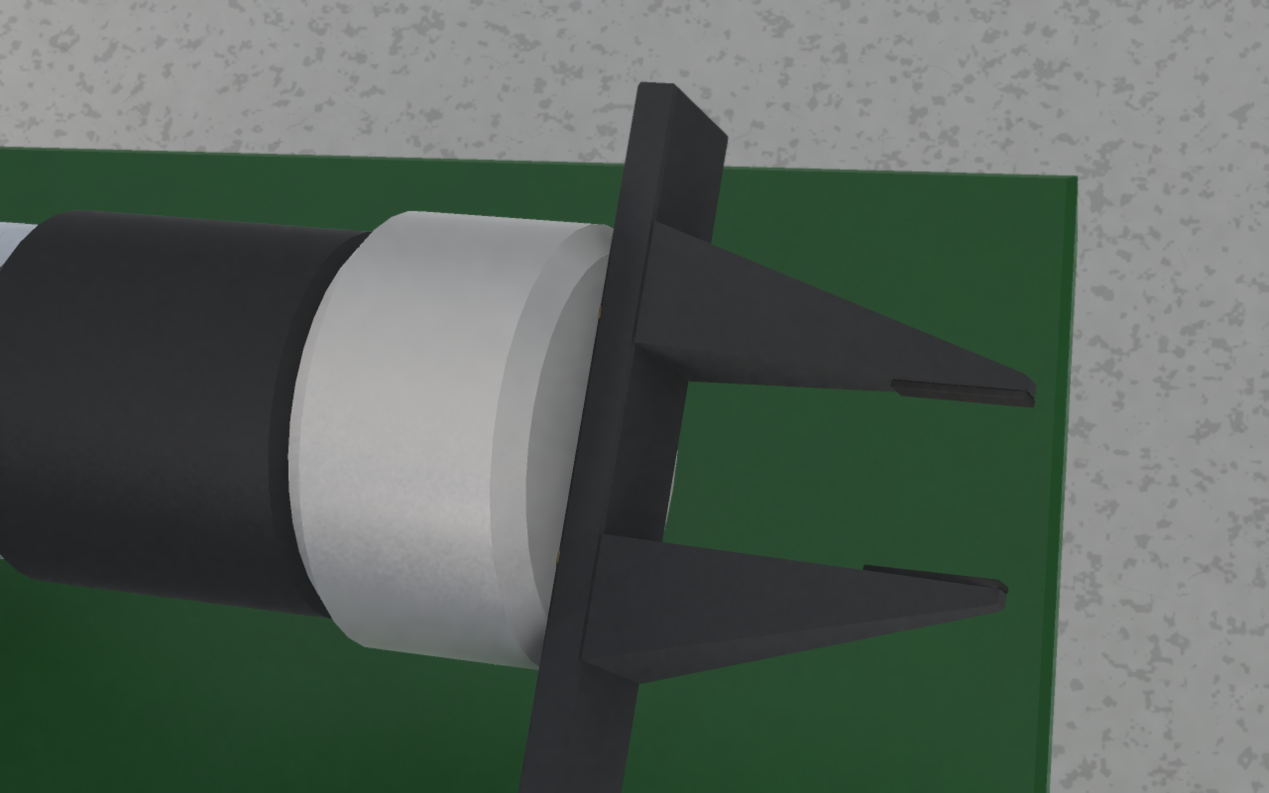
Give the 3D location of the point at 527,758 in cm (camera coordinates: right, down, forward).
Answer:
(-1.4, 4.8, 40.0)

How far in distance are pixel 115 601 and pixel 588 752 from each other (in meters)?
0.162

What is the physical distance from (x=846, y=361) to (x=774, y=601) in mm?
34

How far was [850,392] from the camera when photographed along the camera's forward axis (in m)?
0.544

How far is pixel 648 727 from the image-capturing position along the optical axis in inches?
20.36

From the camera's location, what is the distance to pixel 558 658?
401mm

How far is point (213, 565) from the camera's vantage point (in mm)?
419

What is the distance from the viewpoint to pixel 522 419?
392 mm

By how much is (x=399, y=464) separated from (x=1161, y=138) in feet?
4.010

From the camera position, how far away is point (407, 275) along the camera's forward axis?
1.329 ft

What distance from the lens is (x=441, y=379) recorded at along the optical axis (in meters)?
0.395

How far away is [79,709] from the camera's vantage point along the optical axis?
532 millimetres

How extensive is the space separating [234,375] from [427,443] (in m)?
0.032

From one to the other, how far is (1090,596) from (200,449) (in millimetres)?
1079

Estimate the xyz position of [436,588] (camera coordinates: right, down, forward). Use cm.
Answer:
(-2.6, 2.5, 40.0)

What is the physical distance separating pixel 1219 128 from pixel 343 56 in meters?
0.477

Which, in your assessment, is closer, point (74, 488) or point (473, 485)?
point (473, 485)

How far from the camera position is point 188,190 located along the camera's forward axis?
1.916ft

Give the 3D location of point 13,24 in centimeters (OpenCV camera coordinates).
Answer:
(-35.1, -21.0, 170.2)
